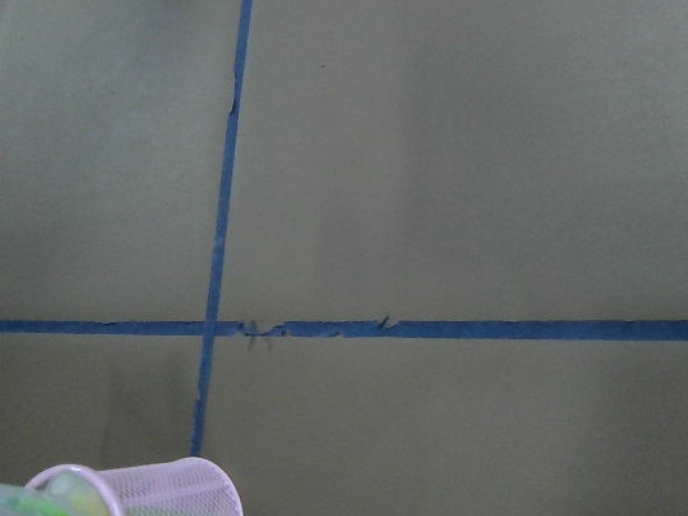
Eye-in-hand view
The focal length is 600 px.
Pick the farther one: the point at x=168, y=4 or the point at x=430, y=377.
the point at x=168, y=4
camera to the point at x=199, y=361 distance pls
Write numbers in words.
four hundred fourteen millimetres
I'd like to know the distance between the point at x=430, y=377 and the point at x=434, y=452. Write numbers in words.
forty millimetres
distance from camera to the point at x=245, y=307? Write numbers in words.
four hundred seven millimetres
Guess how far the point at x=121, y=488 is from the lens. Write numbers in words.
three hundred twenty-two millimetres
